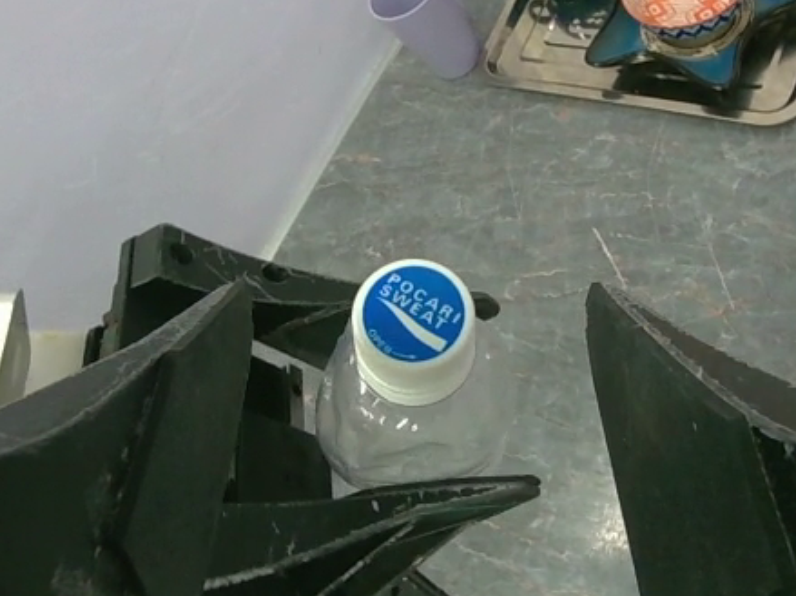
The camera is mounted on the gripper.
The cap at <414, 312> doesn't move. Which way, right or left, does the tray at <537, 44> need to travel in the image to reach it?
Left.

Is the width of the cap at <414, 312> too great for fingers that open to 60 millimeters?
No.

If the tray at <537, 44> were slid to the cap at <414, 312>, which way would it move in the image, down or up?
Down.

